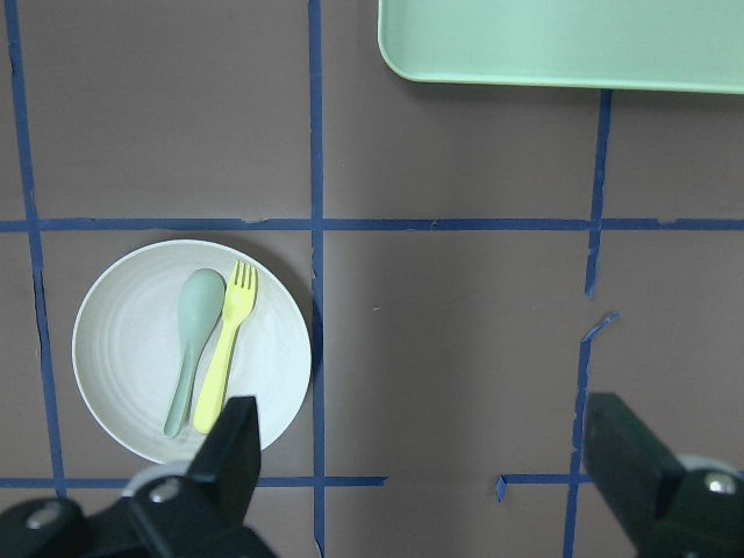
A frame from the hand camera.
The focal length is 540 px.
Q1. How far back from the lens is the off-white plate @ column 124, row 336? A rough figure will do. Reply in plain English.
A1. 470 millimeters from the camera.

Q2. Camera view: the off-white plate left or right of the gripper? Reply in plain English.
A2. I'm going with left.

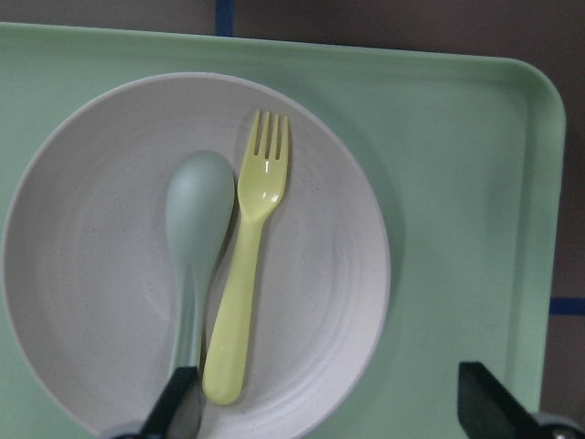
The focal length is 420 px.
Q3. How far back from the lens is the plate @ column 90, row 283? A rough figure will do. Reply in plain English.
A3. 240 millimeters from the camera.

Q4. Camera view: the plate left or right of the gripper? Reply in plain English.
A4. I'm going with left.

